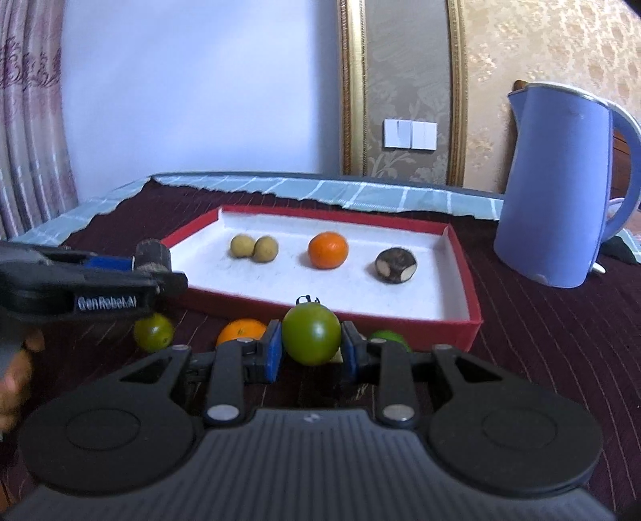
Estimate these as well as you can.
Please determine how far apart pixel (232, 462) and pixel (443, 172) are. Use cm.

101.5

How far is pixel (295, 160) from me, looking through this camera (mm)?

1014

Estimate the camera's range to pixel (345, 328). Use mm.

125

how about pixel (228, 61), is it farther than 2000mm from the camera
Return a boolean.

false

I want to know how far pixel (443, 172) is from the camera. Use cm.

89.7

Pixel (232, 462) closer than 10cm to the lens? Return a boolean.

true

